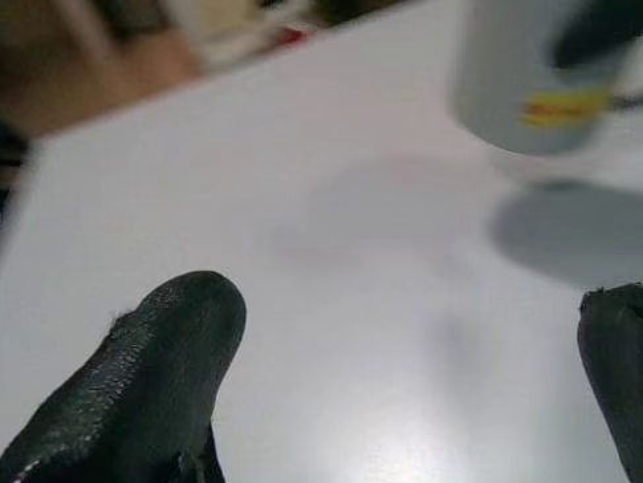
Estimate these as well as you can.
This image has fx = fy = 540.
Between the spot at pixel column 182, row 324 and the mug at column 532, row 61, which is nearer the lens?
spot at pixel column 182, row 324
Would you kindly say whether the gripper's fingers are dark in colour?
Yes, they are.
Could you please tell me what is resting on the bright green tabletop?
The tabletop is actually white.
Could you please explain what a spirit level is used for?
A spirit level is used to check whether a surface is perfectly horizontal or vertical.
the spot at pixel column 377, row 459 further from lens than the spot at pixel column 485, row 207
Return a boolean.
False
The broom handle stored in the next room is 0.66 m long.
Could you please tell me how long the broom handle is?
0.66 m
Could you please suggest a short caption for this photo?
Gripper fingers above a tabletop
